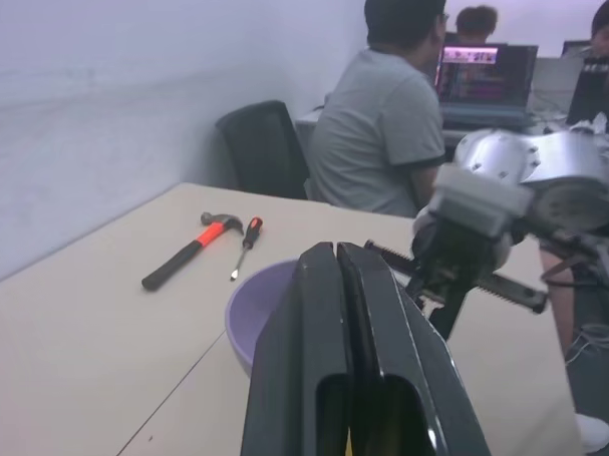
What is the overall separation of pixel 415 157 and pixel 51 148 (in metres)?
0.714

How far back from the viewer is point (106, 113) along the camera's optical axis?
737 millimetres

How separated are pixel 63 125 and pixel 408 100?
2.237 ft

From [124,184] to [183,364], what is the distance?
496mm

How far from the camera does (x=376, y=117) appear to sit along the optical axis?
2.985ft

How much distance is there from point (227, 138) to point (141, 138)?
9.98 inches

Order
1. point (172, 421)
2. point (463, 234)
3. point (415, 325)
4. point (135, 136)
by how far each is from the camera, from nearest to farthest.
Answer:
1. point (415, 325)
2. point (463, 234)
3. point (172, 421)
4. point (135, 136)

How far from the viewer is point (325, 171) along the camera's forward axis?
39.57 inches

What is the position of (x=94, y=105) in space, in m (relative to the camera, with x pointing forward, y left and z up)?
(0.714, 0.379, 0.222)

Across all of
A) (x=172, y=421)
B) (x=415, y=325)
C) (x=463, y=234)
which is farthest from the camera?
(x=172, y=421)

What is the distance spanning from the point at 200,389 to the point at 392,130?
0.706m

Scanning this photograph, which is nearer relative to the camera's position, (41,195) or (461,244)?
(461,244)

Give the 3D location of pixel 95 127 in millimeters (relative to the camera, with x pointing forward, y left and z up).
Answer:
(721, 381, 184)

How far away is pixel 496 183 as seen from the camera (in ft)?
0.754

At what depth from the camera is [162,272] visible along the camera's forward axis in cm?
56.7

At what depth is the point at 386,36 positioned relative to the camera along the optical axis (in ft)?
3.004

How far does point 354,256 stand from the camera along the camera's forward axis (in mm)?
83

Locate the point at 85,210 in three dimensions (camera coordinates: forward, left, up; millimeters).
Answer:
(721, 399, 31)

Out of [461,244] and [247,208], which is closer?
[461,244]

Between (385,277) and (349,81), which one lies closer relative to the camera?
(385,277)

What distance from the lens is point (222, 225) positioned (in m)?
0.693

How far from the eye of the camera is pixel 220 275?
57.9cm

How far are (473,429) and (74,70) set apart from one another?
2.627 ft
